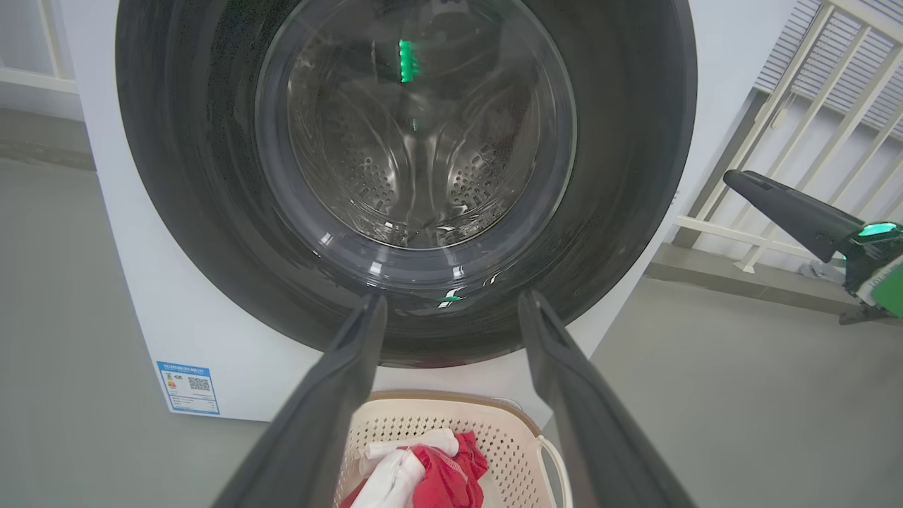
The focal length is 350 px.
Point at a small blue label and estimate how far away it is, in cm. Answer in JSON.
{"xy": [186, 379], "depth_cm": 46.1}
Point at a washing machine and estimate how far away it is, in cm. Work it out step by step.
Location: (415, 124)
Endpoints: (108, 212), (667, 212)
Span in pixels = 667 - 108 = 559 px
Actual span ≈ 55.6 cm
Depth = focal length · actual span / span in pixels = 350 · 55.6 / 559 = 34.8 cm
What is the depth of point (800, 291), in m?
1.307
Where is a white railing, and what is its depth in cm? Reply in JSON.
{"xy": [731, 228], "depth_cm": 132.6}
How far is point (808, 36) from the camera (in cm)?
100.2
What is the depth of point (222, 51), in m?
0.260
